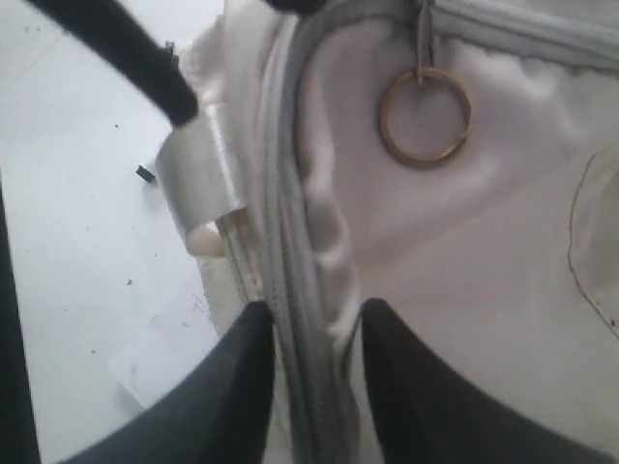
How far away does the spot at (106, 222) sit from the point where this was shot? 13.1 inches.
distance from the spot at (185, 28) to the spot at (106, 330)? 8.8 inches.
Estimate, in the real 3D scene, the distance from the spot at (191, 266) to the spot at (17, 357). 5.0 inches.
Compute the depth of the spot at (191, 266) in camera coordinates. 12.6 inches.
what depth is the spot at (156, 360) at 12.0 inches.
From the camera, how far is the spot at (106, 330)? 12.4 inches.
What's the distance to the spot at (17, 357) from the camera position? 12.5 inches.
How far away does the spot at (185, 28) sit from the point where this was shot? 14.2 inches.
